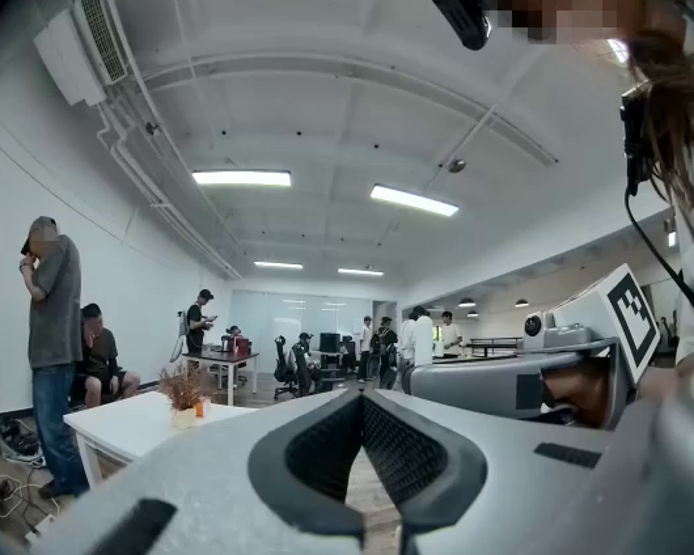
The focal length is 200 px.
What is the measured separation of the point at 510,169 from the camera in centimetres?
249.7

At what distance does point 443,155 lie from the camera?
102.80 inches

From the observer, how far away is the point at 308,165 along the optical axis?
3.064 meters

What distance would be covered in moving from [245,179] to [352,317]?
4799 mm

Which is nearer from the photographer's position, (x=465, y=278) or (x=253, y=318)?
(x=465, y=278)

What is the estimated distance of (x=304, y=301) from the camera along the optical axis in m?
6.027

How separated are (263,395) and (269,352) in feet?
7.417

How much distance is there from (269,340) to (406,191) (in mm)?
5310

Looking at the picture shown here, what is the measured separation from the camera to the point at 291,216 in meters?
4.515

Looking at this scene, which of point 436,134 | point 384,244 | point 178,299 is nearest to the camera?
point 436,134

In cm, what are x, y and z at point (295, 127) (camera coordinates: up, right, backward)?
(205.8, -72.0, -235.4)

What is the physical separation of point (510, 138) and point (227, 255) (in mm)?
6674

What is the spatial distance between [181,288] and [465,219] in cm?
643.6

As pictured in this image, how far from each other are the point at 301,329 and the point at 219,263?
2935 millimetres

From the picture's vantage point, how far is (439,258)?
5.011m

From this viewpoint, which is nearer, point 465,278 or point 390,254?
point 465,278

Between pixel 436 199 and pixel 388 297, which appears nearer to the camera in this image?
pixel 436 199

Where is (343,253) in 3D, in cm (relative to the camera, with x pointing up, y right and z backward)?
(79.0, -10.9, -641.0)

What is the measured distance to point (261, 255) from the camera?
616.6 cm

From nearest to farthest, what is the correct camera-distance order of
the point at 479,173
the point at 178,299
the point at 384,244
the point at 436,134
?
the point at 436,134
the point at 479,173
the point at 178,299
the point at 384,244

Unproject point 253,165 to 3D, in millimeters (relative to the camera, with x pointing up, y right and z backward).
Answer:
(1904, -1583, -2990)

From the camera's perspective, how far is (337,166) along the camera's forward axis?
10.111ft

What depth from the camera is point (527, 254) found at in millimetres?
2654
